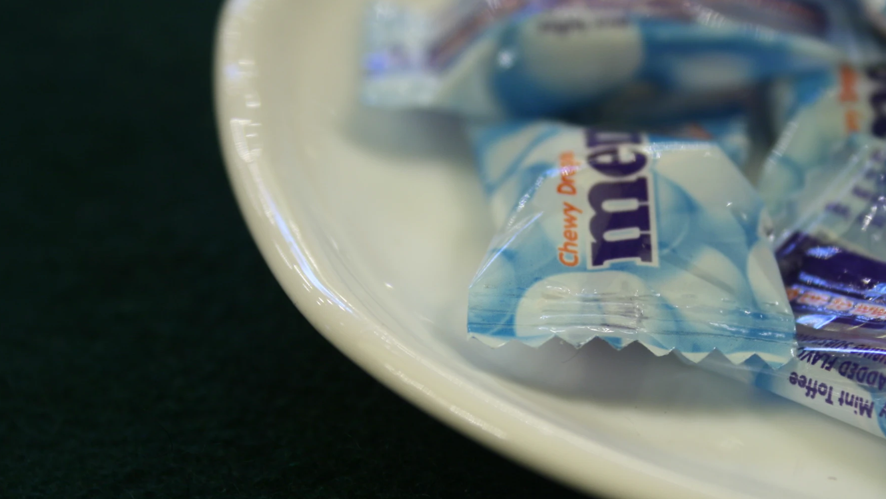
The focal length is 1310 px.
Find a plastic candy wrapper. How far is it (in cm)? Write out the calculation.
Position in the image: (605, 40)
Edge pixels: (366, 61), (847, 18)
Span in the image = √((847 - 366)² + (61 - 18)²) = 483 px
Actual span ≈ 5.0 cm
Depth = focal length · actual span / span in the image = 1310 · 5.0 / 483 = 13.6 cm
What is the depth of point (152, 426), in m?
0.119
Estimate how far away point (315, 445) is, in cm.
11.5
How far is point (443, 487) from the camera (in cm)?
11.1
